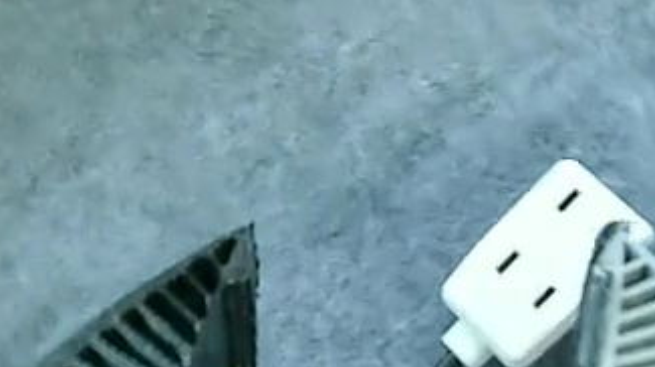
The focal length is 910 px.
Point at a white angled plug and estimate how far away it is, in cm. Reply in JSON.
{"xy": [512, 293], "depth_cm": 21.8}
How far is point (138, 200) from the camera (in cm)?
26.9
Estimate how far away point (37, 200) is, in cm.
27.6
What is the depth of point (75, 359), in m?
0.100
